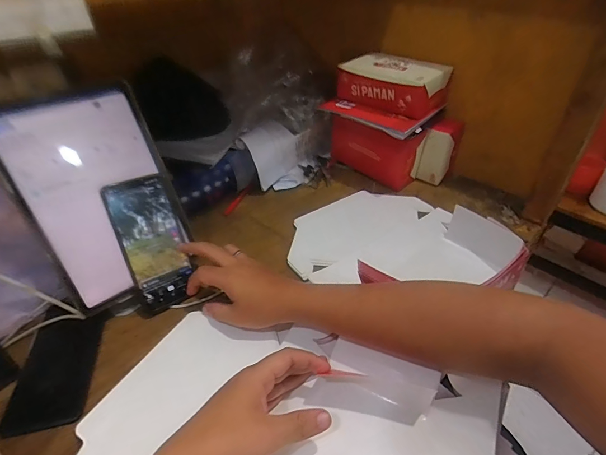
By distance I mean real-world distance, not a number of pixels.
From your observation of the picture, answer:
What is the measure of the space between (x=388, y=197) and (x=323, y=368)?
413 millimetres

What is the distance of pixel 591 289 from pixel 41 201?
199.4cm

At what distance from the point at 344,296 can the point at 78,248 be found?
33.0cm

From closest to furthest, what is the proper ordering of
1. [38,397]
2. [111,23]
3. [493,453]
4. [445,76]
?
[493,453] → [38,397] → [445,76] → [111,23]

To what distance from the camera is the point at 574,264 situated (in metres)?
1.52

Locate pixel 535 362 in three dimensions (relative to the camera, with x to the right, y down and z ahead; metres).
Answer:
(0.180, 0.105, 0.275)

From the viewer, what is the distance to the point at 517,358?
0.937 feet

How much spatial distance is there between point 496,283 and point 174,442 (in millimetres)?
402

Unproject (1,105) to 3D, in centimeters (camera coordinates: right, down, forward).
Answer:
(-52.2, -21.2, 61.3)

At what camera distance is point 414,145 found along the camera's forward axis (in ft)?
2.08

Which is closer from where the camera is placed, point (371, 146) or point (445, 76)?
point (445, 76)

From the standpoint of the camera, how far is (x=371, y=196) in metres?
0.68

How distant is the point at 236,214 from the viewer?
0.65 m

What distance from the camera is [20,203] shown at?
0.40 m

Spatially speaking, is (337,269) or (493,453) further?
(337,269)

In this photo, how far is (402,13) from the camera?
681 mm

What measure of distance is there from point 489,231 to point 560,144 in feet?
0.65

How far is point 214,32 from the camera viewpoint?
2.829 ft

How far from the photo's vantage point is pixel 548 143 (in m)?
0.57

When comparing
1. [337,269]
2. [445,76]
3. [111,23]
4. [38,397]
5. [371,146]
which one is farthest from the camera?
[111,23]

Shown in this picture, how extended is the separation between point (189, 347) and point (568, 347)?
36.5cm

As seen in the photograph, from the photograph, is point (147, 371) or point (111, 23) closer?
point (147, 371)

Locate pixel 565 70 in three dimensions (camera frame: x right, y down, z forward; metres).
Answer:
(0.362, -0.216, 0.489)
